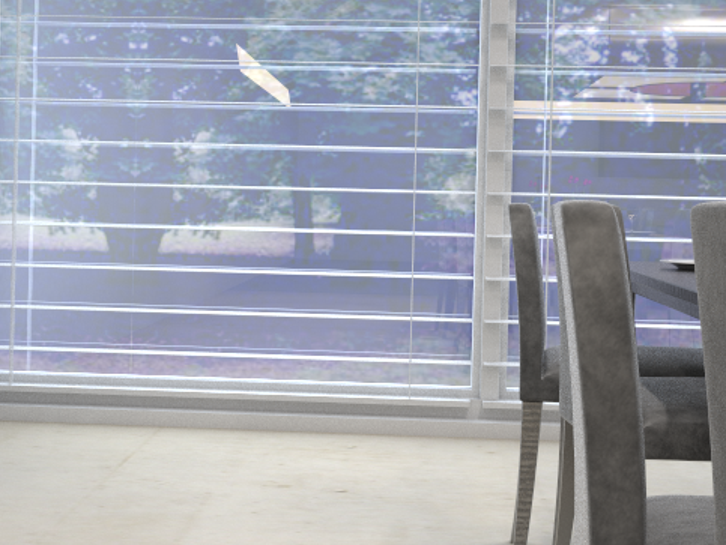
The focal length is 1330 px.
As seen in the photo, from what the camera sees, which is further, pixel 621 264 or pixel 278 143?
pixel 278 143

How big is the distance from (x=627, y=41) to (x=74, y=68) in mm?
1873

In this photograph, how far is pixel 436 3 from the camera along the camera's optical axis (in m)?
4.44

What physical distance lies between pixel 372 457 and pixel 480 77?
1.33m

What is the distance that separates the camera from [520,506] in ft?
8.43

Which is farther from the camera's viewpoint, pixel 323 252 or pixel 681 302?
pixel 323 252

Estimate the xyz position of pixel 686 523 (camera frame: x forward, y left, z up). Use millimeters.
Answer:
(1277, -305, -236)

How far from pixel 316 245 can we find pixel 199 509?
145 cm

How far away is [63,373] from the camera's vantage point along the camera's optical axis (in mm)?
4560

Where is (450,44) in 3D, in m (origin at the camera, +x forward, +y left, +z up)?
(4.45, -0.29, 0.77)

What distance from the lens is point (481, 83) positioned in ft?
14.5

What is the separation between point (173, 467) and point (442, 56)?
1.67 meters

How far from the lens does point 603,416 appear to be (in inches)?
41.8

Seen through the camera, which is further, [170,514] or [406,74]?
[406,74]

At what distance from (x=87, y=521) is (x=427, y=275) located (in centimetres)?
167

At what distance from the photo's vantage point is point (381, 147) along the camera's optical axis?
4.38 m

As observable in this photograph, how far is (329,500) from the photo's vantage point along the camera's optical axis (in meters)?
3.38

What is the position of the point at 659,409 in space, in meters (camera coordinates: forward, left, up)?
(2.04, -0.45, -0.21)

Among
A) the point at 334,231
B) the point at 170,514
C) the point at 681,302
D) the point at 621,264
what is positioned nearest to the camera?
the point at 621,264

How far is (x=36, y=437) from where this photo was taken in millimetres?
4113

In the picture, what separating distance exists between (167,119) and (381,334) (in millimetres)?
1031

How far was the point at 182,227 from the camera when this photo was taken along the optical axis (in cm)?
442

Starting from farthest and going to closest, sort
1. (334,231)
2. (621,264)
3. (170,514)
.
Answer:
(334,231) → (170,514) → (621,264)
